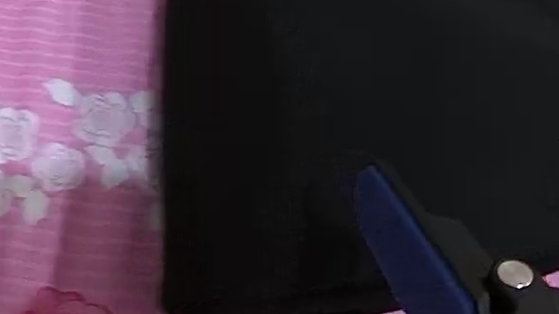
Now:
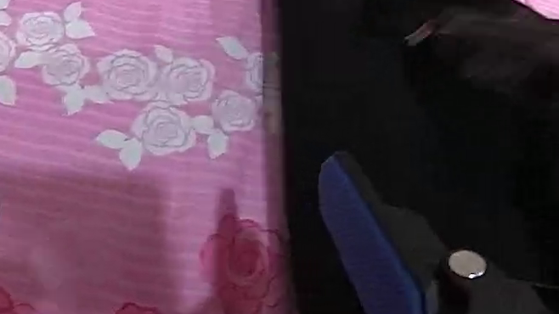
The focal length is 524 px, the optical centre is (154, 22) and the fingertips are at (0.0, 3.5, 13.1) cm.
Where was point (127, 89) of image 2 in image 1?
out of view
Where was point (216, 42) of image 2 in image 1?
[43, 87]
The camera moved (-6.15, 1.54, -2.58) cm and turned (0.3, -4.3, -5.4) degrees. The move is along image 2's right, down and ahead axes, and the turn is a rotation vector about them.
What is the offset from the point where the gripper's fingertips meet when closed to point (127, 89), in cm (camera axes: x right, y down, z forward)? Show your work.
Same point in image 1: out of view, so can't triangulate
Depth by eye ≈ 22.3 cm
Right of the camera = (x - centre x) × depth / focal length = (127 - 154) × 22.3 / 524 = -1.1 cm
Down from the camera = (y - centre y) × depth / focal length = (89 - 22) × 22.3 / 524 = 2.9 cm
From the fingertips = (right, down, depth) - fingertips = (-1.1, 2.9, 22.3) - (0.0, 3.5, 13.1) = (-1.1, -0.6, 9.2) cm
Is that point where the fingertips would close? no
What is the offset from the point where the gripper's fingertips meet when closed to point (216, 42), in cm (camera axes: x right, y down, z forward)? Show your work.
Same point in image 1: (43, 87)
Lens distortion: small
With the camera's turn undone = (43, 87) rotated by (-0.3, 4.3, 5.4) degrees = (78, 80)
Disparity in x = 78 - 216 = -138 px
Pixels from centre = 78 - 154 = -76 px
Depth = (focal length × move right - pixels from centre × move ahead) / disparity = (524 × (-6.15) - (-76) × (-2.58)) / (-138) = (-3222.6 - 196.08) / (-138) = -3418.68 / (-138) = 24.8 cm
Right of the camera = (x - centre x) × depth / focal length = (216 - 154) × 24.8 / 524 = 2.9 cm
Down from the camera = (y - centre y) × depth / focal length = (42 - 22) × 24.8 / 524 = 0.9 cm
From the fingertips = (right, down, depth) - fingertips = (2.9, 0.9, 24.8) - (0.0, 3.5, 13.1) = (2.9, -2.6, 11.7) cm
Is that point where the fingertips would close? no
